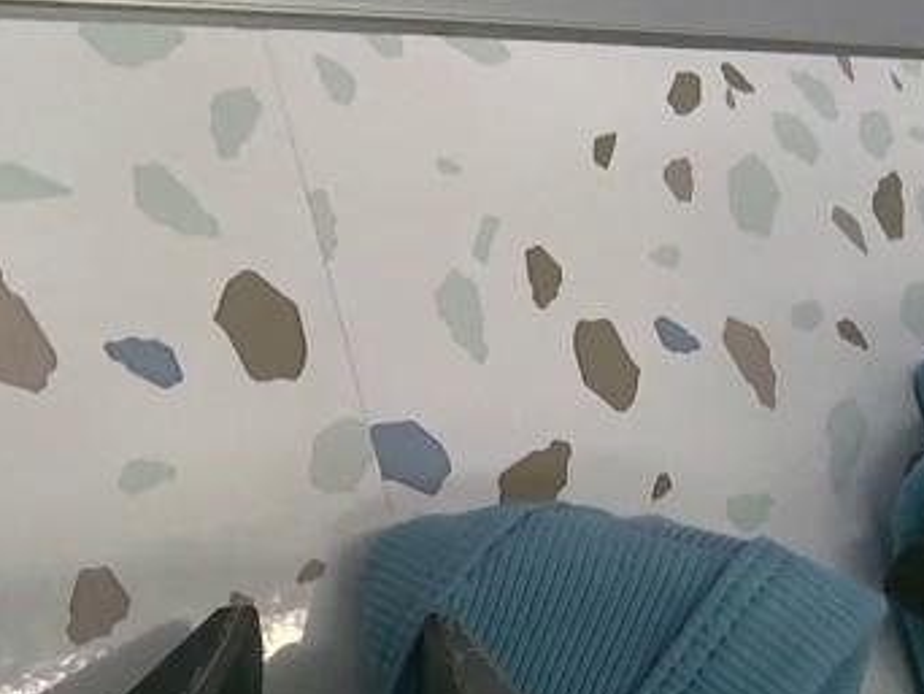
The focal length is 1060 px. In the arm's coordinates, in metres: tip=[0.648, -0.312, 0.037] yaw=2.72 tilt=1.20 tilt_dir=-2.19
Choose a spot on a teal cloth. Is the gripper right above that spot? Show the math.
Teal cloth: at (695, 654)
Spot straight below the gripper: (299, 646)
Error right in the picture ≈ 0.053 m
Error up in the picture ≈ -0.001 m
Picture right, in the arm's axes = (cos(yaw), sin(yaw)) = (cos(2.72), sin(2.72)) = (-0.912, 0.409)
Picture up, in the arm's axes = (-sin(yaw), cos(yaw)) = (-0.409, -0.912)
Move = error right × picture right + error up × picture up = 0.053 × (-0.912, 0.409) + (-0.001) × (-0.409, -0.912) = (-0.048, 0.023) m
Target = tip + move = (0.648, -0.312) + (-0.048, 0.023) = (0.600, -0.289) m
Distance to move = √((-0.048)² + 0.023²) = 0.053 m
Lined up (within 0.02 m)? 0.053 ≥ 0.02, so no
